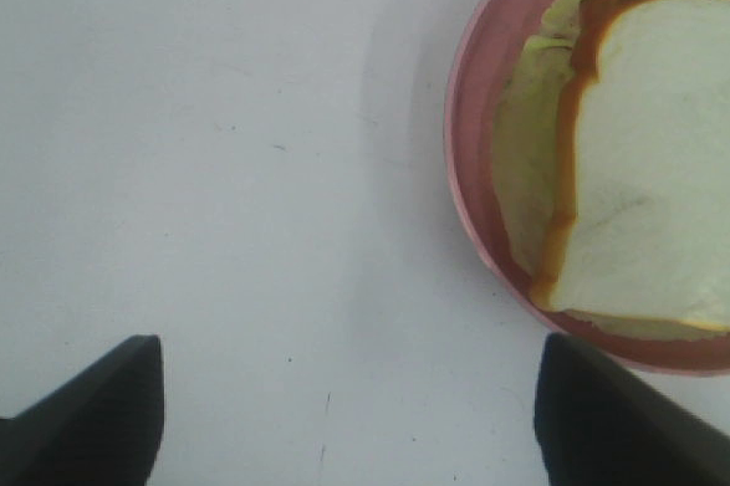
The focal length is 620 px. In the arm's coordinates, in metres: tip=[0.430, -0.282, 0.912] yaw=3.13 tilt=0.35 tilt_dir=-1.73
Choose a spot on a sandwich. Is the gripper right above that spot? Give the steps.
Sandwich: at (639, 154)
Going straight down, the gripper lands at: (325, 279)
Offset right in the picture ≈ 0.120 m
Offset up in the picture ≈ 0.054 m
Picture right, in the arm's axes = (cos(yaw), sin(yaw)) = (cos(3.13), sin(3.13)) = (-1.000, 0.012)
Picture up, in the arm's axes = (-sin(yaw), cos(yaw)) = (-0.012, -1.000)
Move = offset right × picture right + offset up × picture up = 0.120 × (-1.000, 0.012) + 0.054 × (-0.012, -1.000) = (-0.121, -0.053) m
Target = tip + move = (0.430, -0.282) + (-0.121, -0.053) = (0.309, -0.335) m
Length of the move = √((-0.121)² + (-0.053)²) = 0.132 m
Lined up (within 0.02 m)? 0.132 ≥ 0.02, so no
